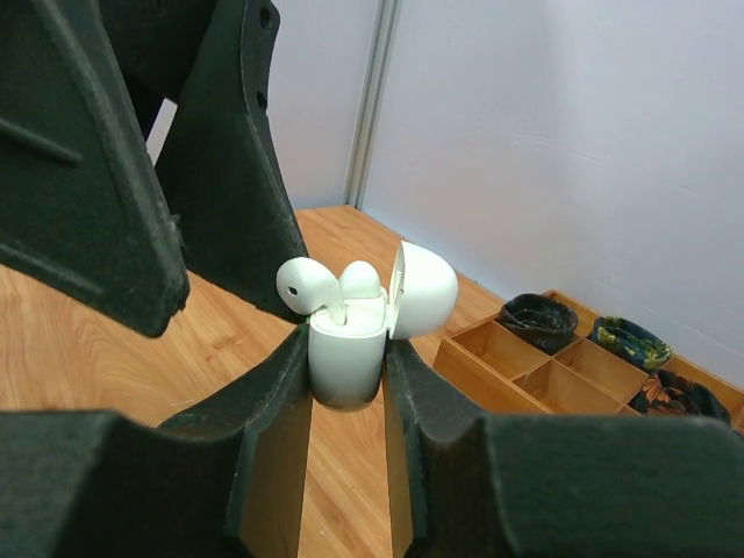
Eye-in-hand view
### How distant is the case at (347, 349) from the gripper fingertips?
3.8 centimeters.

